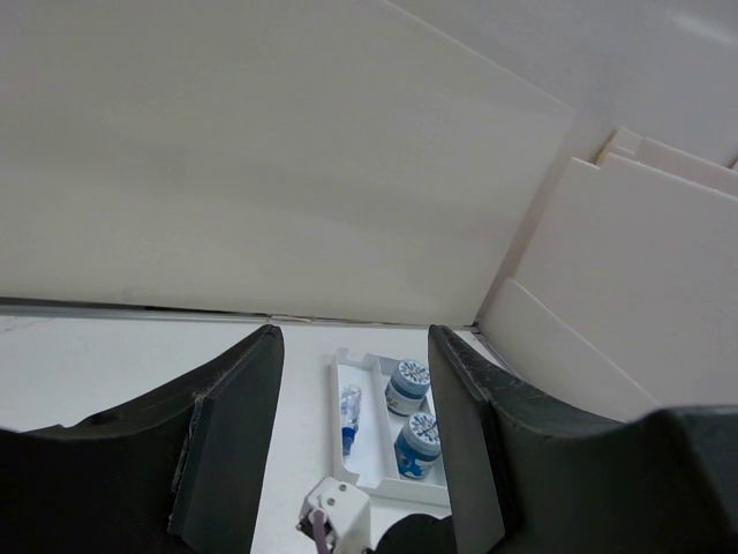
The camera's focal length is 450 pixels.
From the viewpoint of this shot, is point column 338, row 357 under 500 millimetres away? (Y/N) N
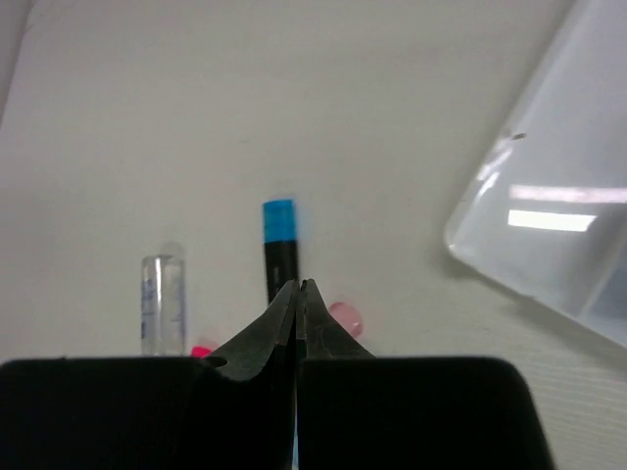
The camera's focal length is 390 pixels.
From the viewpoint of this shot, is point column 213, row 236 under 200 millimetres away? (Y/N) N
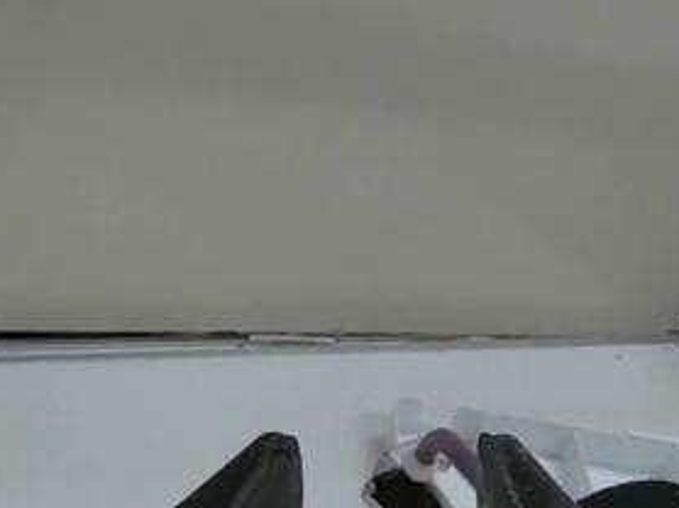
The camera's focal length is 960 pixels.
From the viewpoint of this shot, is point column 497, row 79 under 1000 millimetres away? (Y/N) Y
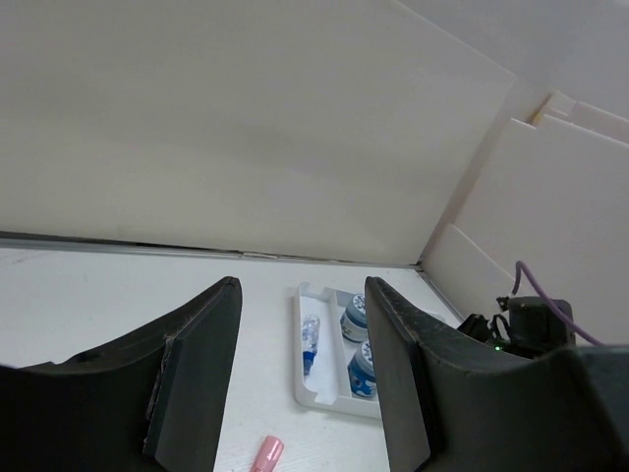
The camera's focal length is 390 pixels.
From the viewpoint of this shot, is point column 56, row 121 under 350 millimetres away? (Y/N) N
